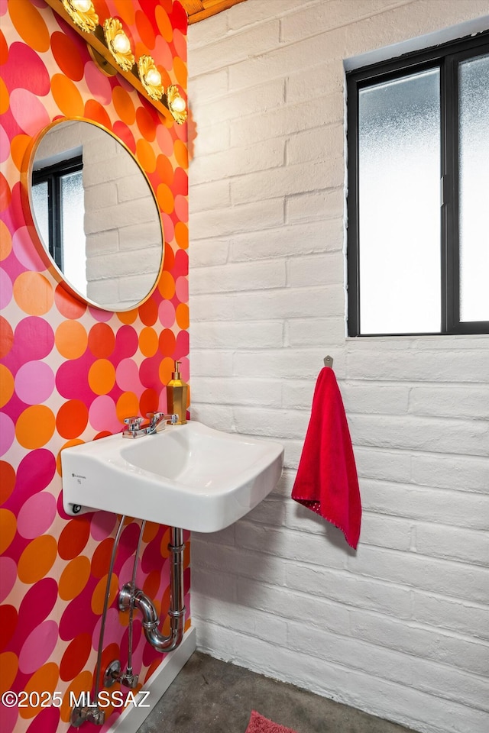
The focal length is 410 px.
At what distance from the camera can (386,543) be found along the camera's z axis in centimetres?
126

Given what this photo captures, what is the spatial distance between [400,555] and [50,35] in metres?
1.66

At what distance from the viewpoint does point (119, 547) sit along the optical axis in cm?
120

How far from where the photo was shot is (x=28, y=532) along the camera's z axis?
3.04ft

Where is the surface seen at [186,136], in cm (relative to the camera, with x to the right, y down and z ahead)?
(-22, -85, 153)

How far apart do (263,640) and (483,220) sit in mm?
1550

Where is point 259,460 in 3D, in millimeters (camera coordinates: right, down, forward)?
(39, 247, 1080)

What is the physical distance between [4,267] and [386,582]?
4.40 feet

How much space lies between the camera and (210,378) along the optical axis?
1.52 metres

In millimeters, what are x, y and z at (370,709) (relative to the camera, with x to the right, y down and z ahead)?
(397, 1079, 1297)

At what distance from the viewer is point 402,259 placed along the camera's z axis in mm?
1322

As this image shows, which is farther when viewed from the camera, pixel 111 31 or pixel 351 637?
pixel 351 637

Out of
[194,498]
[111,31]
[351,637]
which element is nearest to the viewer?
[194,498]

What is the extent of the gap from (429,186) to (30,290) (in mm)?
1175

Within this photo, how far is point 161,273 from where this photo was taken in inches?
55.0

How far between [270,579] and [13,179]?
1393 millimetres

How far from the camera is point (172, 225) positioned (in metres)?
1.45

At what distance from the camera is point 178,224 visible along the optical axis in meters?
1.48

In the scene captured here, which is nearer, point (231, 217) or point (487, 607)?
point (487, 607)

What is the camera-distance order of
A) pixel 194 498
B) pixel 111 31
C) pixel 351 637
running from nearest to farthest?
pixel 194 498
pixel 111 31
pixel 351 637

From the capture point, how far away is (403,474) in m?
1.24

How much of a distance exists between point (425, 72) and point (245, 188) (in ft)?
2.13

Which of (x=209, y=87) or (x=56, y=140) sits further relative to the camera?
(x=209, y=87)
